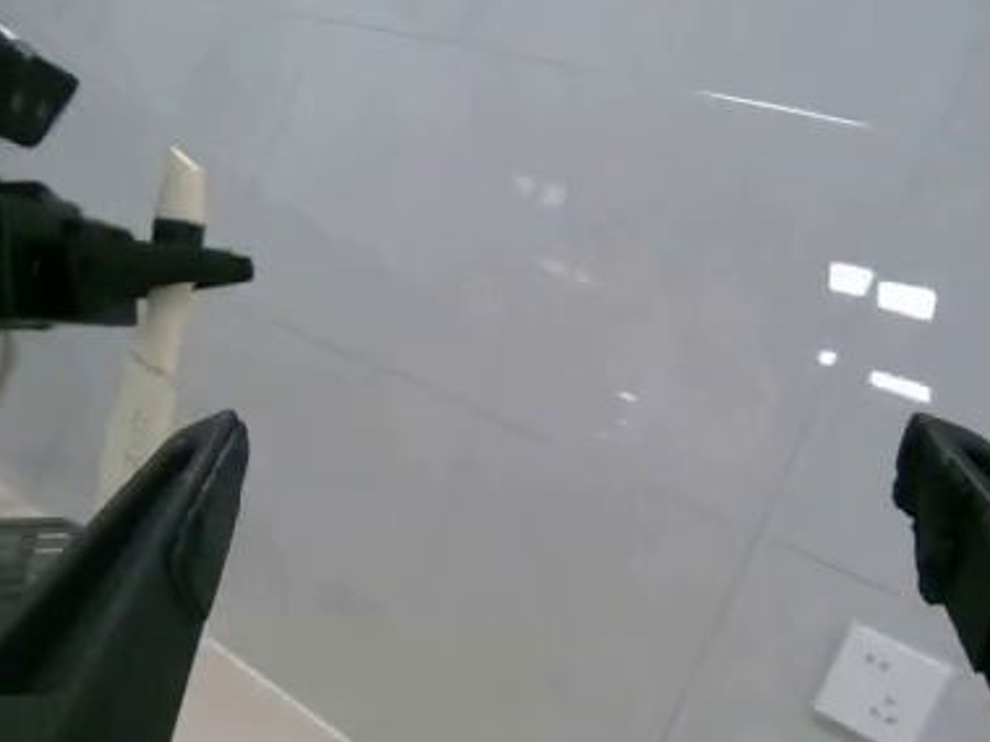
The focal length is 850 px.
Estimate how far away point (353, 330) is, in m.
1.035
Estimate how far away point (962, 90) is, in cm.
74.8
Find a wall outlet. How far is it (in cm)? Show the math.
Position in the image: (884, 683)
Edges: (859, 736), (904, 647)
Apparent size = sqrt((904 - 859)**2 + (736 - 647)**2) = 100 px
Physical size ~ 8.7 cm
Distance from the camera = focal length * physical size / apparent size = 850 * 8.7 / 100 = 73.9 cm
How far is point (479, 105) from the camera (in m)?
0.976
